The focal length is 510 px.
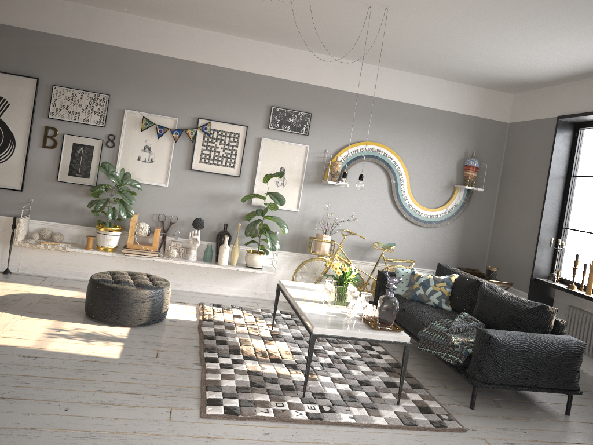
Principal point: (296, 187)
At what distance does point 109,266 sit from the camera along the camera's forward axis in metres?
5.78

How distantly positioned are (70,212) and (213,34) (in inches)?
101

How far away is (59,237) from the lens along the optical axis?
217 inches

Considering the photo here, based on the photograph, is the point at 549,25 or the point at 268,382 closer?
the point at 268,382

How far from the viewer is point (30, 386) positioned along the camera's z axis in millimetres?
3093

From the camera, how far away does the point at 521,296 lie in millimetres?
5919

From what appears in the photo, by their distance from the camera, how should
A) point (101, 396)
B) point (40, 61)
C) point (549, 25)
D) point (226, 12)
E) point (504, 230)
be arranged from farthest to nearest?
point (504, 230)
point (40, 61)
point (226, 12)
point (549, 25)
point (101, 396)

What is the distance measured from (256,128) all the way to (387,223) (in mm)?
1999

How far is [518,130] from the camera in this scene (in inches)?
254

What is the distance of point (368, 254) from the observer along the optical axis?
638 cm

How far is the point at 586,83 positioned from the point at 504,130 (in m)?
1.35

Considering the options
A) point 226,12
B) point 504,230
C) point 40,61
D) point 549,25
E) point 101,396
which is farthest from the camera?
point 504,230

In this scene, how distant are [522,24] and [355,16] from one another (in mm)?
1383

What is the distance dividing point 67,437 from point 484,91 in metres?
5.90

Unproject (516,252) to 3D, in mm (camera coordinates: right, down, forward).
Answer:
(2635, 782, 6127)

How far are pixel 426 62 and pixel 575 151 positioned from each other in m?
1.93

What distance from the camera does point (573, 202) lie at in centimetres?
582

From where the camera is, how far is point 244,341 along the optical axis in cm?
443

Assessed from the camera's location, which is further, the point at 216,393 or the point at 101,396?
the point at 216,393

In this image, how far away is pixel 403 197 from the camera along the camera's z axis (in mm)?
6399

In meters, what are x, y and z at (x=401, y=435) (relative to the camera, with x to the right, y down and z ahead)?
(0.66, 1.55, 3.20)

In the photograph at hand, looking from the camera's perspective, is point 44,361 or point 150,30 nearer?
point 44,361

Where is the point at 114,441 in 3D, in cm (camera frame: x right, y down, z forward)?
(-94, 131, 265)
